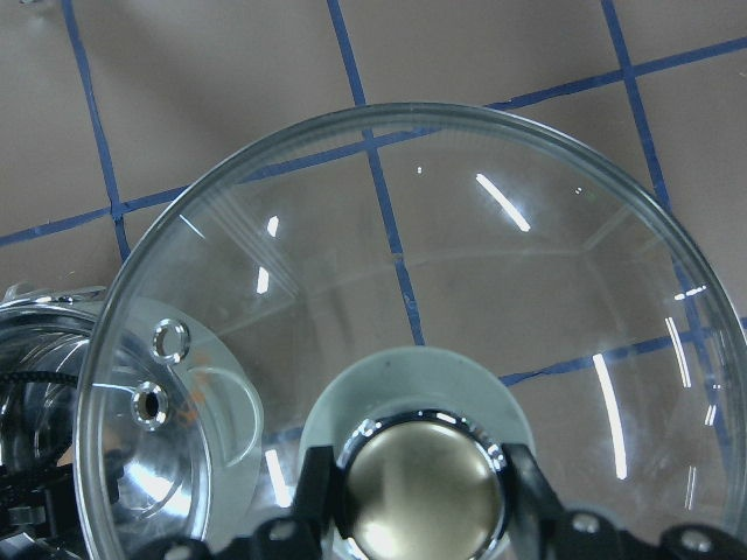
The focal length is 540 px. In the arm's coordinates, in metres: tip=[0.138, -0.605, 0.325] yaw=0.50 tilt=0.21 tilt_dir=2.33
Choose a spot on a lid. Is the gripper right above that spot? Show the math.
Lid: pixel (465, 230)
Where the gripper would land: (415, 475)
Offset right in the image ~ 0.050 m
Offset up in the image ~ 0.128 m
Image right, in the arm's axes = (cos(yaw), sin(yaw)) = (cos(0.50), sin(0.50)) = (0.878, 0.479)
Image up, in the arm's axes = (-sin(yaw), cos(yaw)) = (-0.479, 0.878)
Move = offset right * image right + offset up * image up = 0.050 * (0.878, 0.479) + 0.128 * (-0.479, 0.878) = (-0.017, 0.136) m
Goal = tip + move = (0.138, -0.605) + (-0.017, 0.136) = (0.121, -0.469) m
Distance to move = sqrt((-0.017)**2 + 0.136**2) = 0.137 m
Lined up (within 0.02 m)? 0.137 >= 0.02, so no
